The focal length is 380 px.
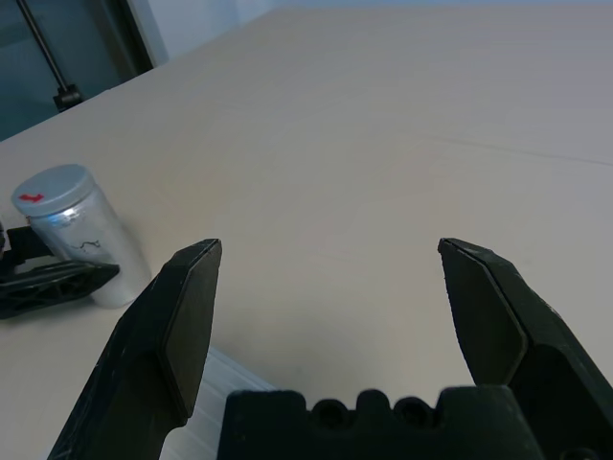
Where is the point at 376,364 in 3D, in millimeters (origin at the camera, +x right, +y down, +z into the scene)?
(49, 87, 242)

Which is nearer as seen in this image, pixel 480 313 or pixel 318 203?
pixel 480 313

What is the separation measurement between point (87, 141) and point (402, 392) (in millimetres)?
590

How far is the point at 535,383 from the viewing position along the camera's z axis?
8.0cm

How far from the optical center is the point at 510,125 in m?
0.439

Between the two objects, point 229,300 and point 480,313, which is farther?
point 229,300

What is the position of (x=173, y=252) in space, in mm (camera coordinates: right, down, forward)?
(-120, 22, 355)

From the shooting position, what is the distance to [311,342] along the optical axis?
0.855 feet

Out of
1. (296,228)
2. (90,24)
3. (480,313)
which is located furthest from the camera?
(90,24)

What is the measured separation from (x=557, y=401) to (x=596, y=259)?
26.6cm

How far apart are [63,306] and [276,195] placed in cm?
22.1

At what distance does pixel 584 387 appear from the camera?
0.069 metres

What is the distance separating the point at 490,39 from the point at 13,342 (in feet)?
2.658

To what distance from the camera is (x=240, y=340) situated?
0.270 metres

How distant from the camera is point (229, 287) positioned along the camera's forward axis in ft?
1.025

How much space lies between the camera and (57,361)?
27.9 centimetres

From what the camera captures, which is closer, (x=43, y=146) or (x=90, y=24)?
(x=43, y=146)

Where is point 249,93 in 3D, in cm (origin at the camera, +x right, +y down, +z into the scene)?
(-8.9, -23.4, 64.8)

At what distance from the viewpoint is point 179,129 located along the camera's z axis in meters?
0.571

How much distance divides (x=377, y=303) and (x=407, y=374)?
2.26 inches

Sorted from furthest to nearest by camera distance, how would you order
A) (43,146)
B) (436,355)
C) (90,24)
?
1. (90,24)
2. (43,146)
3. (436,355)

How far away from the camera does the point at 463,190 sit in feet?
1.182

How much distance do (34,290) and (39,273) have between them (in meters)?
0.012
